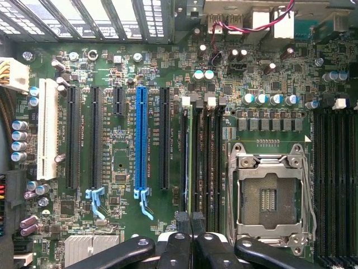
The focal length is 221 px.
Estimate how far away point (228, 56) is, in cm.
20.5
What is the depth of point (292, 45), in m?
0.210
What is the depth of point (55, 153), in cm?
19.5
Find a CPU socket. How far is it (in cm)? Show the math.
Pixel: (268, 196)
Endpoints: (227, 198), (311, 199)
Size in the image = sqrt((311 - 227)^2 + (199 - 198)^2) = 84 px
Physical size ≈ 7.9 cm
Depth = focal length * physical size / size in the image = 221 * 7.9 / 84 = 20.8 cm
